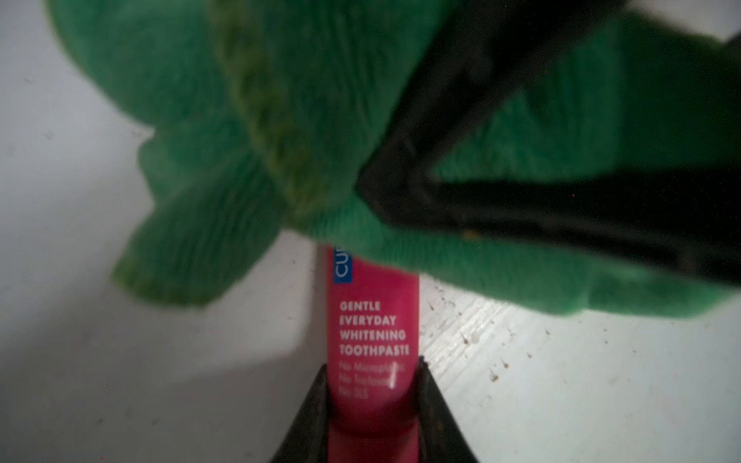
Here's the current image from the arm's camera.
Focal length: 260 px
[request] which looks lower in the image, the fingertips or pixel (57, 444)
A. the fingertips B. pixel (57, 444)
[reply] B.
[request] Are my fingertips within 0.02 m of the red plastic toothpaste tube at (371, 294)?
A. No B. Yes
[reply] A.
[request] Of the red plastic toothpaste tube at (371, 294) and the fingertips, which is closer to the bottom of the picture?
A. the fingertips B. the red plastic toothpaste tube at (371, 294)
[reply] A.
